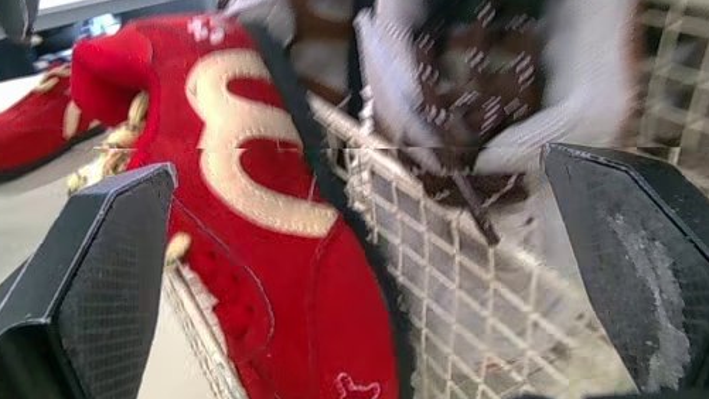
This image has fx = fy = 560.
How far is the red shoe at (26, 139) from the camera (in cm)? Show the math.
True span ≈ 5.8 cm
Edges: (8, 108), (41, 164)
Apparent span = √((41 - 8)² + (164 - 108)²) = 65 px
Depth = focal length × true span / apparent span = 560 × 5.8 / 65 = 50.0 cm
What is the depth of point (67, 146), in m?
0.50
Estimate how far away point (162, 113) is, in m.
0.17
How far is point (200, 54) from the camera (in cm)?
18.9
